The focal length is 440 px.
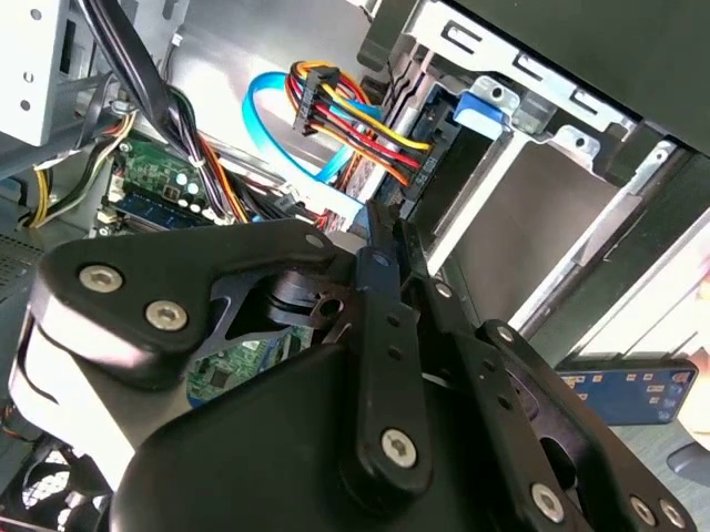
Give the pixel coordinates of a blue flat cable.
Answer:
(257, 122)

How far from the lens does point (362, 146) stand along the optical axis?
157mm

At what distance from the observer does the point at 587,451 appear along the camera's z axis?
0.298 feet

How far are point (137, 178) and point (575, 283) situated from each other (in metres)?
0.293

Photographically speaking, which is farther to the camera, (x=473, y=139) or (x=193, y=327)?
(x=473, y=139)

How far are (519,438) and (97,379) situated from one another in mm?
70

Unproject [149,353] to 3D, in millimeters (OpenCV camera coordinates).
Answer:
(-30, 13, 64)

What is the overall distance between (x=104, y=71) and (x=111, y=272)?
0.663 ft

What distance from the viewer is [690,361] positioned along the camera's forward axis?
409mm

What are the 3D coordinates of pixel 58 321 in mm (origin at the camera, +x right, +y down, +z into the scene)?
(-44, 9, 65)

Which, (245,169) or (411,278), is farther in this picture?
(245,169)

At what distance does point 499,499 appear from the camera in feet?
0.217

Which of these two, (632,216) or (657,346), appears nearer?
(632,216)

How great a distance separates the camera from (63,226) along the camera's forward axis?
34.1cm

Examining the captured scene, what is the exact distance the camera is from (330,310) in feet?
0.373

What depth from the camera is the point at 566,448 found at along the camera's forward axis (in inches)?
3.79

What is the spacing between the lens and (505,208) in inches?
10.97

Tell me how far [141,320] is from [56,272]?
15mm
